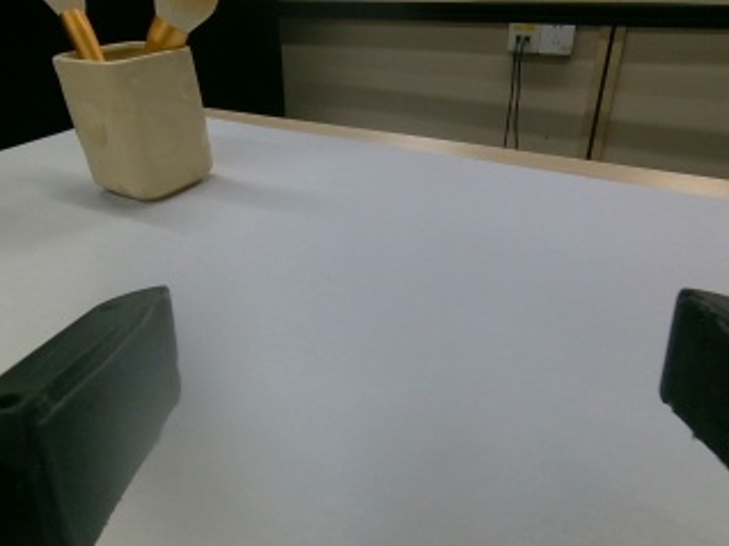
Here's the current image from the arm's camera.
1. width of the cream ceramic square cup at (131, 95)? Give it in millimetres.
Roughly 96 mm
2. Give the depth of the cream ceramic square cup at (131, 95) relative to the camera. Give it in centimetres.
Roughly 35.8 cm
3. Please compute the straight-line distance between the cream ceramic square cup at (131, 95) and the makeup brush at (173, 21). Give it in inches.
Roughly 2.5 in
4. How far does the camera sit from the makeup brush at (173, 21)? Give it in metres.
Roughly 0.367 m
